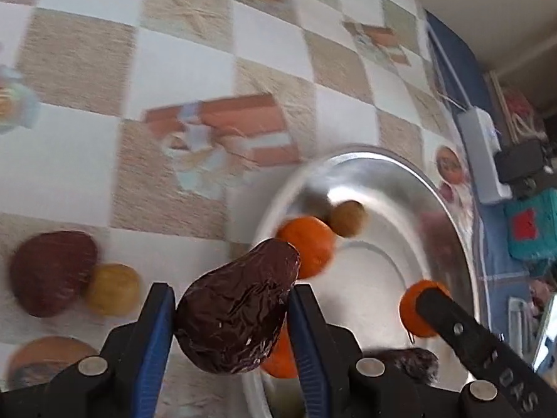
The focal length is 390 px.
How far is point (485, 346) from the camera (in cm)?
11.3
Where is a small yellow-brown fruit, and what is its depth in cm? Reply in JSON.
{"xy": [113, 292], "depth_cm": 15.5}
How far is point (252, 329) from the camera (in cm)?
10.8
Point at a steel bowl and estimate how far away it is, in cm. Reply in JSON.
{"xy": [409, 241], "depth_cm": 28.2}
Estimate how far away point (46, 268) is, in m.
0.14
